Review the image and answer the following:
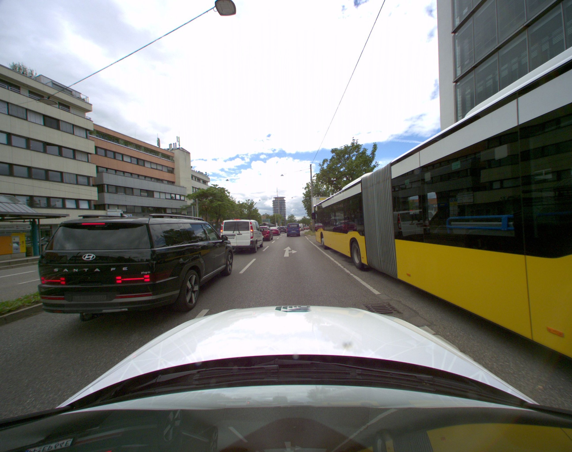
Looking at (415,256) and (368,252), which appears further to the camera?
(368,252)

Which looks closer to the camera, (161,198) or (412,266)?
(412,266)

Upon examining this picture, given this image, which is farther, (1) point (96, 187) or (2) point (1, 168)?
(1) point (96, 187)

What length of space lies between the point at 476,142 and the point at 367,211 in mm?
3403

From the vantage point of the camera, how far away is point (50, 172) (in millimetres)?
30531

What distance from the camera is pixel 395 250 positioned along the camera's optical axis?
15.2 feet

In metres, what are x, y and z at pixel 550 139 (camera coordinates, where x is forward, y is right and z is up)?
(3.28, 4.00, 1.28)

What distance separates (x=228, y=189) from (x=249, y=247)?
4849 cm

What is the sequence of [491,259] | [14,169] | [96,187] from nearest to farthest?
1. [491,259]
2. [14,169]
3. [96,187]

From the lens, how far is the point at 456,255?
2.99m

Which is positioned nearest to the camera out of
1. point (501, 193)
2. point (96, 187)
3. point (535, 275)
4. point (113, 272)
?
point (535, 275)

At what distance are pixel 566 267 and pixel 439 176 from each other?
385 cm

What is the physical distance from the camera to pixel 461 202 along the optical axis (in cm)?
557

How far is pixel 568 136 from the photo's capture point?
10.2 feet

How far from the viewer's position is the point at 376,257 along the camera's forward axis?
5.69 m

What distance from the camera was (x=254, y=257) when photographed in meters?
10.7

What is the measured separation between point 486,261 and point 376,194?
122 inches

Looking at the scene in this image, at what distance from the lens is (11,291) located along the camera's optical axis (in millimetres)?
6120

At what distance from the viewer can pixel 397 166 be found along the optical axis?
14.2 feet

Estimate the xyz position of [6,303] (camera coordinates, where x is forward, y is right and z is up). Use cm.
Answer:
(482, -637, -175)

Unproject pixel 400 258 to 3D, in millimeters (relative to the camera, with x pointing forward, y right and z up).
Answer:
(4448, 2300, -700)

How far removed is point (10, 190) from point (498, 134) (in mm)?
44514

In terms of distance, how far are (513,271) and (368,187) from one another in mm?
3881
